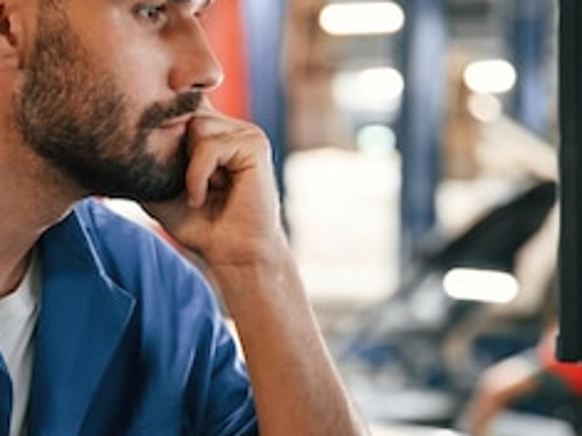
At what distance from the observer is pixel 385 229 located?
5999 millimetres

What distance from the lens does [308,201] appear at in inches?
238

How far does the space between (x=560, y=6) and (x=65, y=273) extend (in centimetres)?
70

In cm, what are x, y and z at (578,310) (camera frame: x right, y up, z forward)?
(17, -5, 120)

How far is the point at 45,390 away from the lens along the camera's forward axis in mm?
1705

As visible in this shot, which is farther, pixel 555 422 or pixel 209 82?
pixel 555 422

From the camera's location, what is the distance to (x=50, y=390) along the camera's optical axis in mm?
1706

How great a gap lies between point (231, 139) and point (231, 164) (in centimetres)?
3

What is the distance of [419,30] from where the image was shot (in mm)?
5996

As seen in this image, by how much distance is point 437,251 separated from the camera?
5.80 meters

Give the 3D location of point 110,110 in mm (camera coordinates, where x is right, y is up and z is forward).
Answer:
(-146, 87, 1647)

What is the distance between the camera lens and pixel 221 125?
1784 millimetres

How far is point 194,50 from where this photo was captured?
166cm

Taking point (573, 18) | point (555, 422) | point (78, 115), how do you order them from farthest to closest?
point (555, 422), point (78, 115), point (573, 18)

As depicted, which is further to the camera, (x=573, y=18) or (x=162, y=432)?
(x=162, y=432)

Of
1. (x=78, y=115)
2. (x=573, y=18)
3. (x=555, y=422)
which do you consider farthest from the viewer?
(x=555, y=422)

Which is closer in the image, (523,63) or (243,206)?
(243,206)

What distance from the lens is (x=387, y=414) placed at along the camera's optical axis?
18.4 feet

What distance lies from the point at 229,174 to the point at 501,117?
4242mm

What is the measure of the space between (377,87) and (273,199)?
3991 millimetres

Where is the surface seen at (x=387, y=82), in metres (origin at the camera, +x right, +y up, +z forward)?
(0.28, 0.39, 5.90)

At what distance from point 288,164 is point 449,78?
67 cm

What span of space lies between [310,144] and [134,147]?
4060mm
